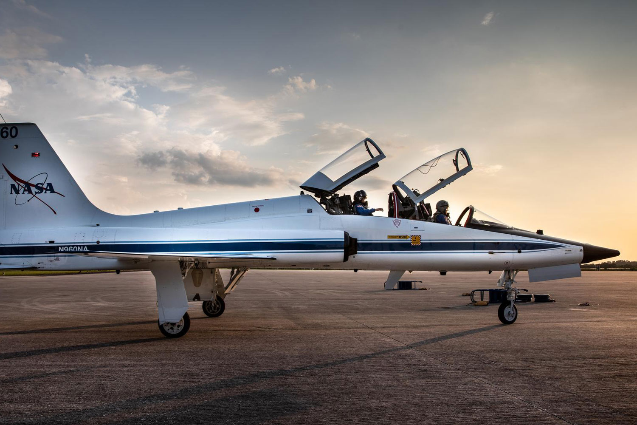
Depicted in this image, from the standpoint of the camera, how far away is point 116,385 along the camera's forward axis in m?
5.43

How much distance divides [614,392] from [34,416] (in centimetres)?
635

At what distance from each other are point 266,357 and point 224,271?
41.5 meters

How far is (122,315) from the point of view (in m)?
12.3

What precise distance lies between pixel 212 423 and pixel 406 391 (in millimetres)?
2292

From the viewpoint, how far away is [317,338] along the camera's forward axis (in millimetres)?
8547

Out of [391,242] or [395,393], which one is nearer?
[395,393]

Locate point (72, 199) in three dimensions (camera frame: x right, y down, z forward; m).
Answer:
(-5.78, -0.30, 10.34)

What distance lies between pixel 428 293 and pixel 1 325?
15633 mm

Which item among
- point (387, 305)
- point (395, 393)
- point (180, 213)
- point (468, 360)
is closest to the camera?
point (395, 393)

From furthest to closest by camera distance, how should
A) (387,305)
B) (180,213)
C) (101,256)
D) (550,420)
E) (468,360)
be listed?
1. (387,305)
2. (180,213)
3. (101,256)
4. (468,360)
5. (550,420)

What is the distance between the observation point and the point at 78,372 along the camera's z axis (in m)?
6.07

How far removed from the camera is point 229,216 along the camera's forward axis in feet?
33.1

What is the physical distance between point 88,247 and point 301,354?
568 cm

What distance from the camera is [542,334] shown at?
8945 millimetres

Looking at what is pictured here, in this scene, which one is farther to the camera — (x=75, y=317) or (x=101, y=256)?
(x=75, y=317)

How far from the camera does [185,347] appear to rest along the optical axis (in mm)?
7812

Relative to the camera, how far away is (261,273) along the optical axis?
4400 cm

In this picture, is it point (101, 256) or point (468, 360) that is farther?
point (101, 256)

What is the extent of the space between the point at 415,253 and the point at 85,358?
6644mm

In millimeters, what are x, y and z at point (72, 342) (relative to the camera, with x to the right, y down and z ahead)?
(-4641, 2447, 8281)

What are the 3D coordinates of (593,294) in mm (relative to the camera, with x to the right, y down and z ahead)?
(12270, 3667, 19594)

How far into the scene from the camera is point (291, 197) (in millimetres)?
10156
